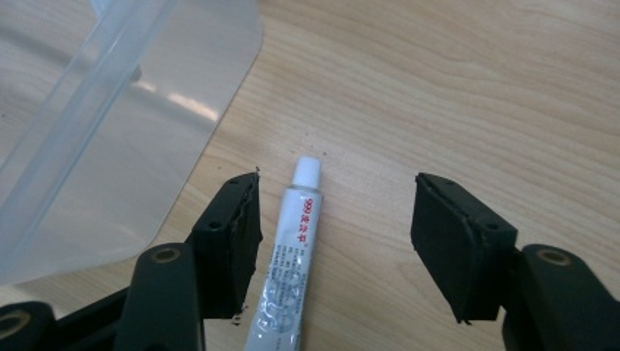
> Along the viewing direction, how far away is the white tube?
16 centimetres
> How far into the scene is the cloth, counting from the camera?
no cloth visible
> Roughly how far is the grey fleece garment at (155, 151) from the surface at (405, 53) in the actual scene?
not in the image
> Range to the surface at (582, 113)?
19 centimetres
